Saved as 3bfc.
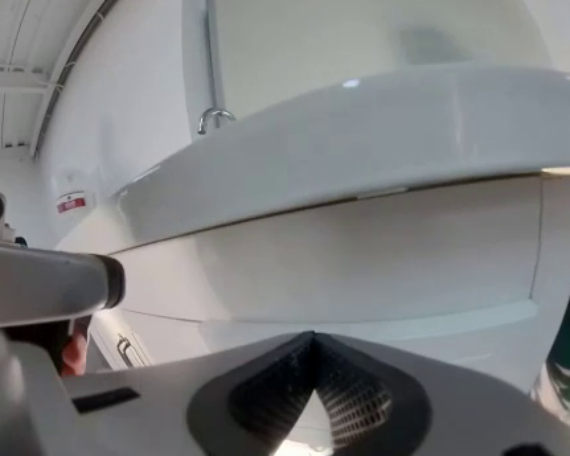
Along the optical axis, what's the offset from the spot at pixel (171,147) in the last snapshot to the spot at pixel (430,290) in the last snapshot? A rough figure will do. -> about -62 centimeters
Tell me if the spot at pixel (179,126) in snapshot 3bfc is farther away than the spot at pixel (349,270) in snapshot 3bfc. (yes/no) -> yes
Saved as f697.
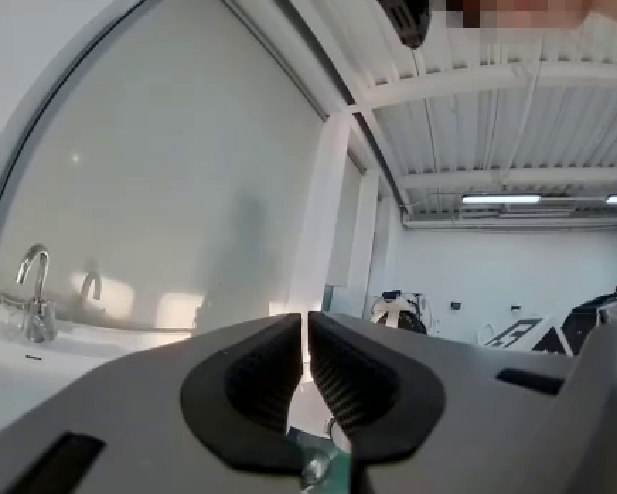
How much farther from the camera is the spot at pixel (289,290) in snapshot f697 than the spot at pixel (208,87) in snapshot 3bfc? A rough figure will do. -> 66 centimeters
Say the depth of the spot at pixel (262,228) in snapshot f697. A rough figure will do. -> about 117 centimeters
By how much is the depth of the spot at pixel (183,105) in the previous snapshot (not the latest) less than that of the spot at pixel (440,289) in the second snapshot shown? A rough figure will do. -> 264 centimeters
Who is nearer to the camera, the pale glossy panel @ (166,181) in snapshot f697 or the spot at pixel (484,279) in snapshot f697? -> the pale glossy panel @ (166,181) in snapshot f697
